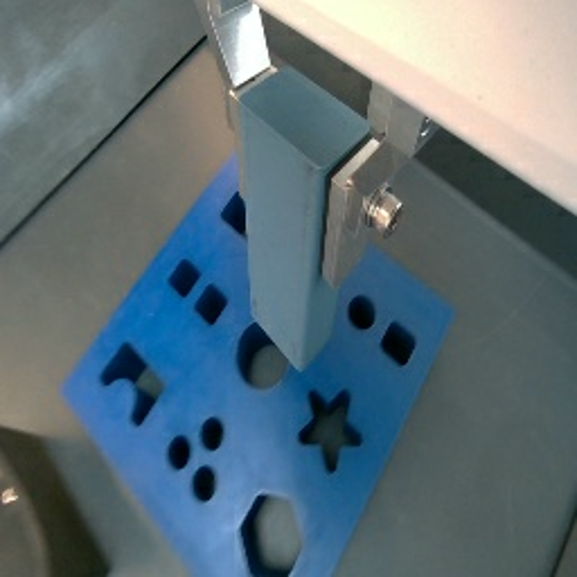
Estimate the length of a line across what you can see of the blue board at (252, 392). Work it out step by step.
Real size ≈ 23.0 cm
Edges: (120, 309), (380, 472)
Size in the image = √((380 − 120)² + (472 − 309)²) = 307 px
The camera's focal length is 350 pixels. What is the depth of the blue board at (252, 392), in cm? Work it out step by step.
Depth = focal length × real size ÷ size in the image = 350 × 23.0 ÷ 307 = 26.2 cm
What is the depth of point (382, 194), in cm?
10.9
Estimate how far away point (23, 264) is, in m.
0.388
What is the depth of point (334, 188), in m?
0.108
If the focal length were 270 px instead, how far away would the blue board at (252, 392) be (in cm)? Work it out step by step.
Depth = focal length × real size ÷ size in the image = 270 × 23.0 ÷ 307 = 20.2 cm
